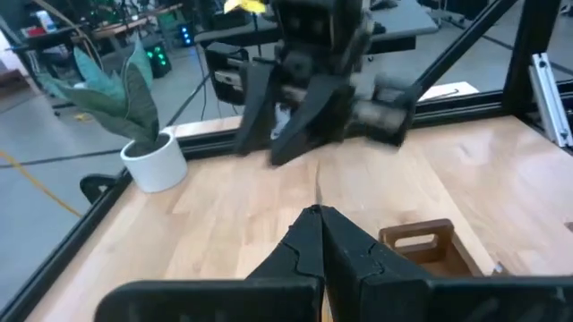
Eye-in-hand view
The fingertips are 0.210 m off the table.
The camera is 0.288 m above the table.
